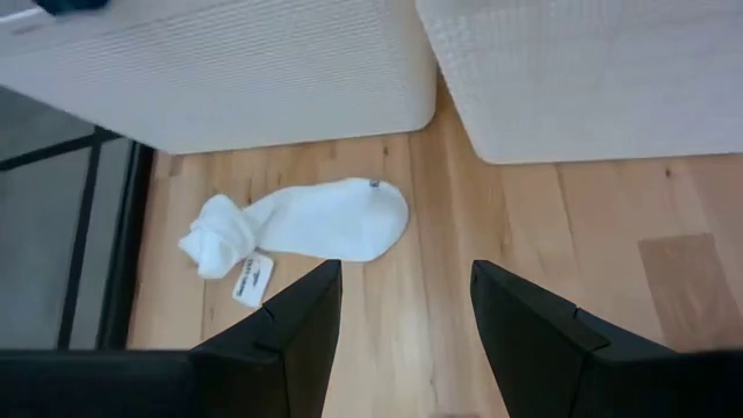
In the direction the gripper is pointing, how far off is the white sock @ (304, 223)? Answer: Still 245 millimeters.
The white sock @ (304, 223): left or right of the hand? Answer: Hmm, left.
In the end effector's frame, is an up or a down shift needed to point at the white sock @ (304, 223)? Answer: Go down.
